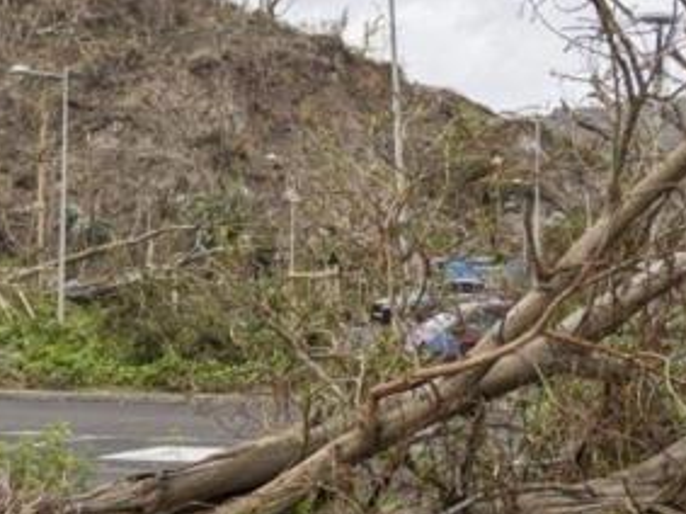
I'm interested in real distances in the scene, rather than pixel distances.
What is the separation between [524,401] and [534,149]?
167 centimetres

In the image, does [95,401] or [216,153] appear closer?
[95,401]

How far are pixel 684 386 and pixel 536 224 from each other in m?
1.19

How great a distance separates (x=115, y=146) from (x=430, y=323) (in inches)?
2363

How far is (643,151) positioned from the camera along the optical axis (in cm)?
813

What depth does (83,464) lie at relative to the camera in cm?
849

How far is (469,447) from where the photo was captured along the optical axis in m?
7.34

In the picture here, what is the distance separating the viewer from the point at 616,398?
7.27 meters

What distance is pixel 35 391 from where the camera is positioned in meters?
23.5

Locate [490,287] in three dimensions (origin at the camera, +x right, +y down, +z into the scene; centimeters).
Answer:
(76, 16, 832)

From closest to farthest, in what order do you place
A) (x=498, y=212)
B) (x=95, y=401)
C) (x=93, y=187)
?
(x=498, y=212) < (x=95, y=401) < (x=93, y=187)

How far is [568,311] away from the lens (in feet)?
25.4

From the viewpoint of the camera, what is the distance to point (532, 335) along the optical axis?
7.09 meters

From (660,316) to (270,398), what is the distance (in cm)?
207

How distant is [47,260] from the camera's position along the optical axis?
37.2 m

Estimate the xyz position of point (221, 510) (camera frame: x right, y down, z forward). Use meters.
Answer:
(-0.55, 1.16, 7.57)

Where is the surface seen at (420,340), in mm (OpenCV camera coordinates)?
(380, 410, 7969)

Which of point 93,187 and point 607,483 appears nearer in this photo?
point 607,483

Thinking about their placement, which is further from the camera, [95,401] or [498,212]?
[95,401]

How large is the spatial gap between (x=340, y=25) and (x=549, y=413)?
2765 inches

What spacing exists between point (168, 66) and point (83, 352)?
53209 millimetres

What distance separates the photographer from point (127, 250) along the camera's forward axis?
2999cm

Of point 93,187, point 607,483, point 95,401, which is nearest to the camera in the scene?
point 607,483
